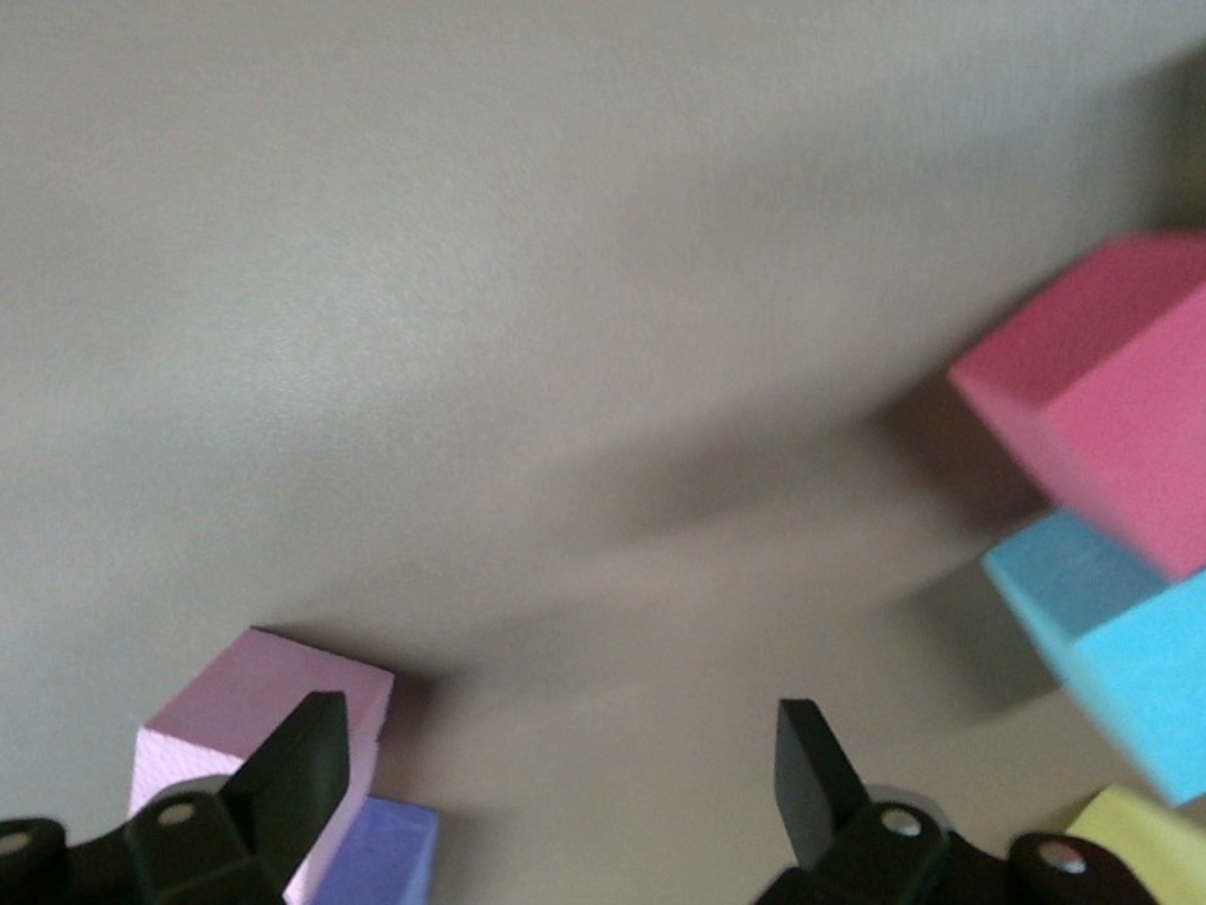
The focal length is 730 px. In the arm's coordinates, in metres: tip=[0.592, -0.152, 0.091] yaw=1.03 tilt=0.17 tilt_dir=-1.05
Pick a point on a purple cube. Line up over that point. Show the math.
Purple cube: at (377, 851)
Spot straight below the gripper: (603, 571)
Gap right in the image ≈ -0.084 m
Gap up in the image ≈ -0.104 m
Image right, in the arm's axes = (cos(yaw), sin(yaw)) = (cos(1.03), sin(1.03)) = (0.515, 0.857)
Image up, in the arm's axes = (-sin(yaw), cos(yaw)) = (-0.857, 0.515)
Move = gap right × image right + gap up × image up = -0.084 × (0.515, 0.857) + (-0.104) × (-0.857, 0.515) = (0.046, -0.126) m
Goal = tip + move = (0.592, -0.152) + (0.046, -0.126) = (0.638, -0.278) m
Length of the move = √(0.046² + (-0.126)²) = 0.134 m
Lined up before moving (within 0.02 m)? 0.134 ≥ 0.02, so no
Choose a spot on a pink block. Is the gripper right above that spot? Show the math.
Pink block: at (264, 709)
Spot straight below the gripper: (603, 571)
Gap right in the image ≈ -0.110 m
Gap up in the image ≈ -0.036 m
Image right, in the arm's axes = (cos(yaw), sin(yaw)) = (cos(1.03), sin(1.03)) = (0.515, 0.857)
Image up, in the arm's axes = (-sin(yaw), cos(yaw)) = (-0.857, 0.515)
Move = gap right × image right + gap up × image up = -0.110 × (0.515, 0.857) + (-0.036) × (-0.857, 0.515) = (-0.026, -0.113) m
Goal = tip + move = (0.592, -0.152) + (-0.026, -0.113) = (0.566, -0.265) m
Length of the move = √((-0.026)² + (-0.113)²) = 0.116 m
Lined up (within 0.02 m)? 0.116 ≥ 0.02, so no
